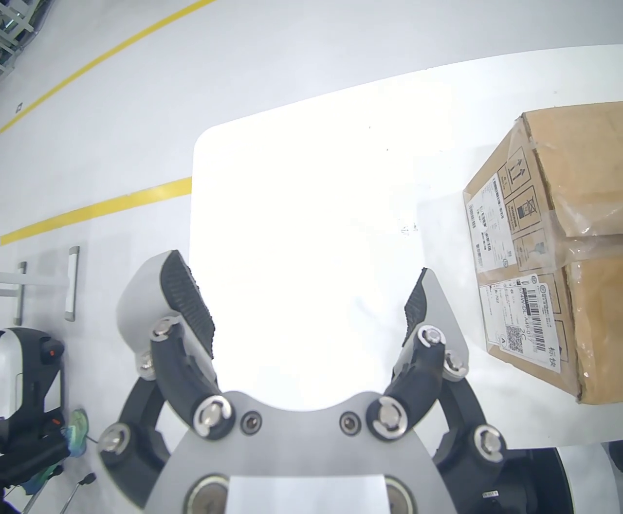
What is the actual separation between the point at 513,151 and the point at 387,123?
0.762ft

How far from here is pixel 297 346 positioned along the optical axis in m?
0.38

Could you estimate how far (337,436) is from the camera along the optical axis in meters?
0.06

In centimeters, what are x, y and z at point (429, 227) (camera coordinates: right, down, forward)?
(19.1, -4.8, 34.8)

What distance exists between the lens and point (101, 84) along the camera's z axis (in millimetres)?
1639

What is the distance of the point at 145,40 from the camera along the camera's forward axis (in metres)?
1.57

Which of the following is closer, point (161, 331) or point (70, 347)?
point (161, 331)

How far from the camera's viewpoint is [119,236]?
4.452 feet

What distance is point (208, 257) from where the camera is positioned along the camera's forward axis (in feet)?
1.48

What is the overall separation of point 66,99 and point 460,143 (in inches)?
114.35

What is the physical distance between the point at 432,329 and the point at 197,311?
3.92 inches

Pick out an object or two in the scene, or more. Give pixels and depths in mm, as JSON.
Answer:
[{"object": "box", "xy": [550, 272], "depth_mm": 177}]

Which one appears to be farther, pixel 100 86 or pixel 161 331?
pixel 100 86

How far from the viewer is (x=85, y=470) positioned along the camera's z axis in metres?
1.17

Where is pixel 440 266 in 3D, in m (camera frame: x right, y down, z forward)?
(0.201, 0.010, 0.337)

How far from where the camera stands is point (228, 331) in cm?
41.6

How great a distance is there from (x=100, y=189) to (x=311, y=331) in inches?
72.01

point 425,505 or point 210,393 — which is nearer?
point 425,505
